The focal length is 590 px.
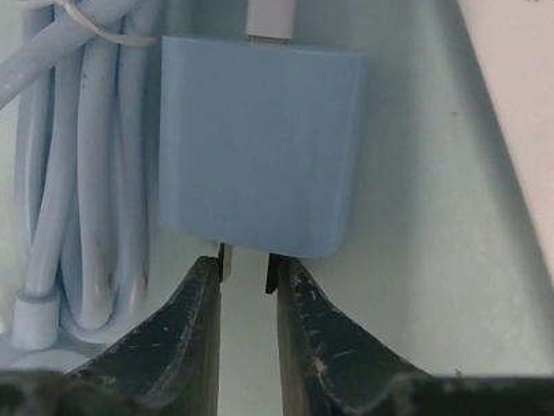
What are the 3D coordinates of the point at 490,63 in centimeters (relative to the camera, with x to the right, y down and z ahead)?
(3.5, -2.4, 9.8)

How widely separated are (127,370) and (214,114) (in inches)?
2.29

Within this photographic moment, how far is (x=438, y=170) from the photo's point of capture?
13.4 cm

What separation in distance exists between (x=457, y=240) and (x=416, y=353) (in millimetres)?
31

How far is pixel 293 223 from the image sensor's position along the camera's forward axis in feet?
0.405

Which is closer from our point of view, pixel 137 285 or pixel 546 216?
pixel 546 216

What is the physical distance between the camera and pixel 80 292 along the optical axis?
148 millimetres

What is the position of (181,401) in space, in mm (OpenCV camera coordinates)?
(-10, 21, 62)

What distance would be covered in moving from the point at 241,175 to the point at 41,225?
5.6 centimetres

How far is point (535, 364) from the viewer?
138 mm

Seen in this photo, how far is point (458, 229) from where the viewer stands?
0.136 meters

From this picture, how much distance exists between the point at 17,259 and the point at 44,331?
0.035 meters

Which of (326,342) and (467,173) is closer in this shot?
(326,342)

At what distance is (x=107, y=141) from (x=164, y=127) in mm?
20

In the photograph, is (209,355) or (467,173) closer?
(209,355)

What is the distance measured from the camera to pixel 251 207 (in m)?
0.123

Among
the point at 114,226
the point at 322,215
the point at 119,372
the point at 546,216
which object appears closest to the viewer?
the point at 119,372

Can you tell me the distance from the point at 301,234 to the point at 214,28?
0.056m

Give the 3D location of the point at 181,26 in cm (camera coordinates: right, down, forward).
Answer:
(-2.4, -4.4, 14.3)

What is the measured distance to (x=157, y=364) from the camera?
8.1cm

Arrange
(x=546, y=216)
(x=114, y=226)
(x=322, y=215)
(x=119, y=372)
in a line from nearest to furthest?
(x=119, y=372), (x=546, y=216), (x=322, y=215), (x=114, y=226)

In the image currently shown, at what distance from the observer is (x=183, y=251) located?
157mm

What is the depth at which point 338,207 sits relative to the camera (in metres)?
0.122
